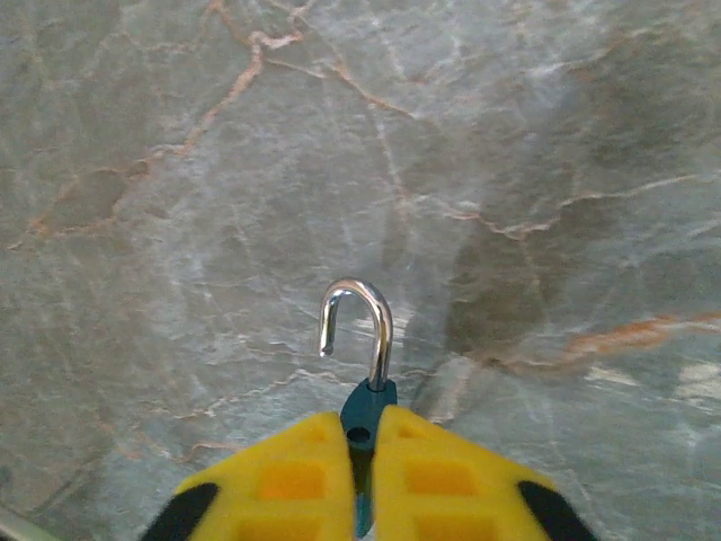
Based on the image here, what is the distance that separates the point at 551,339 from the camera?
99mm

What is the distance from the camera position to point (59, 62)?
0.451ft

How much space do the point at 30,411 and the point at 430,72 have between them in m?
0.25

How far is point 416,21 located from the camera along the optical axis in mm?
91

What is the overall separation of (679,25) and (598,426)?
0.08 m

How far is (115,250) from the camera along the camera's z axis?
154 mm

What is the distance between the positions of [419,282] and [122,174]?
10.3 centimetres

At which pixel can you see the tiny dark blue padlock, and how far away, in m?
(370,397), 0.098 m

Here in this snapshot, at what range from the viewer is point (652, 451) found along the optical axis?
0.318 feet

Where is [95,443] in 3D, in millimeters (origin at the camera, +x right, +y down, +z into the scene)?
(-125, 82, 201)

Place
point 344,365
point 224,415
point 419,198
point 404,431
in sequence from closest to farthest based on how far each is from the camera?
point 404,431
point 419,198
point 344,365
point 224,415

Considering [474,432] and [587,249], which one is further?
[474,432]

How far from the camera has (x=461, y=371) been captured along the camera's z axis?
11.1cm

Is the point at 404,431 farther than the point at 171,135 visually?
No

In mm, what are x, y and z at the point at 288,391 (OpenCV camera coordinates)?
(-24, 39, 138)

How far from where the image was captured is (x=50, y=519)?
24.9 centimetres

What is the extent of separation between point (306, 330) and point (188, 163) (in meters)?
0.06

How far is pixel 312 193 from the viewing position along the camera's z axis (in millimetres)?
113
